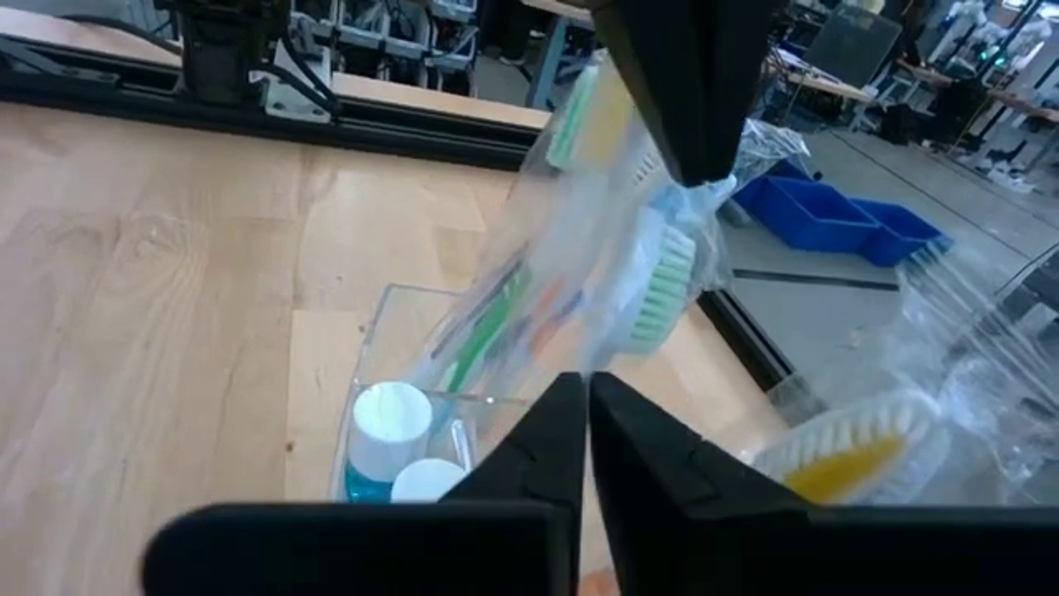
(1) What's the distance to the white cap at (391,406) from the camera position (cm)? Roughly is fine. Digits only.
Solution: 15
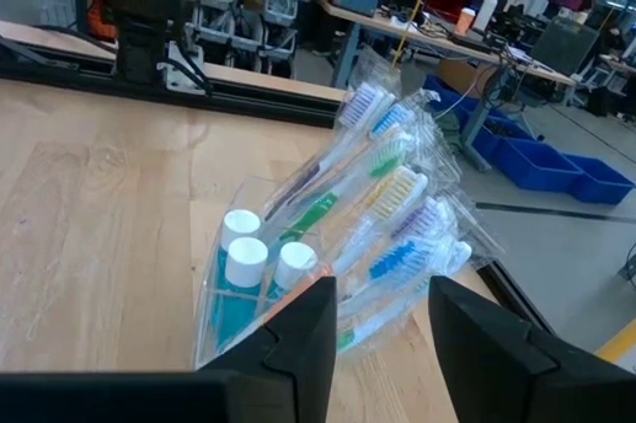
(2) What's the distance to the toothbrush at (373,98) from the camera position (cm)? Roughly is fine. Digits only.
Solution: 24
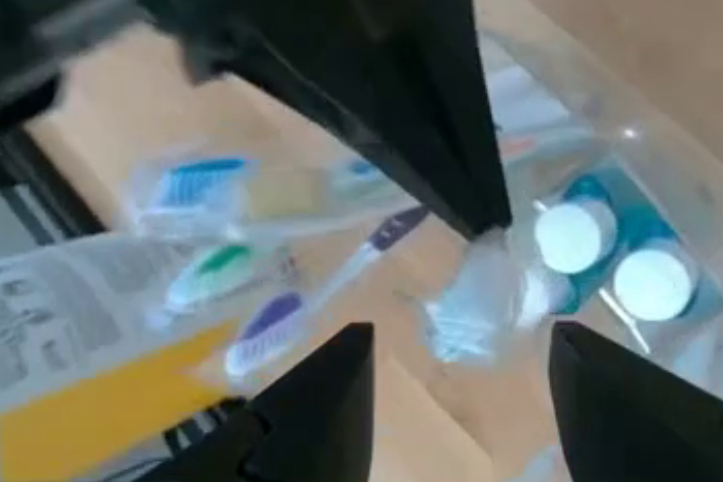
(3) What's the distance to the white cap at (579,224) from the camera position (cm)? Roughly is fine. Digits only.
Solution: 21
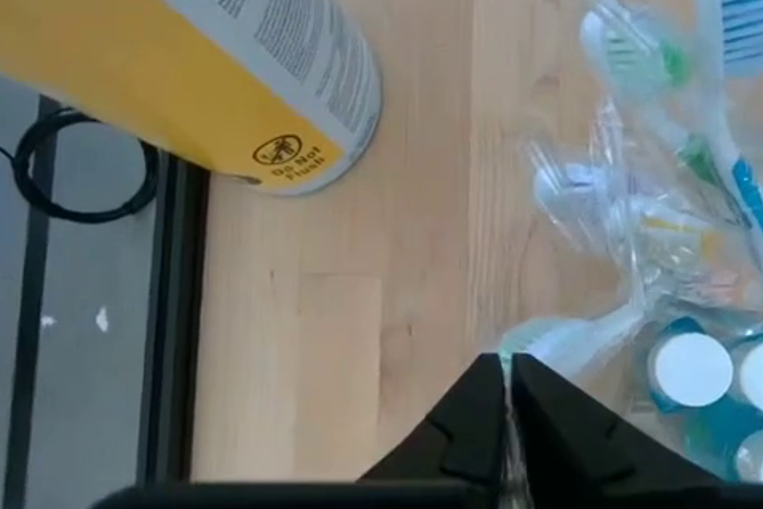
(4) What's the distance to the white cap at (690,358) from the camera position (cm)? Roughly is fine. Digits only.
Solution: 16
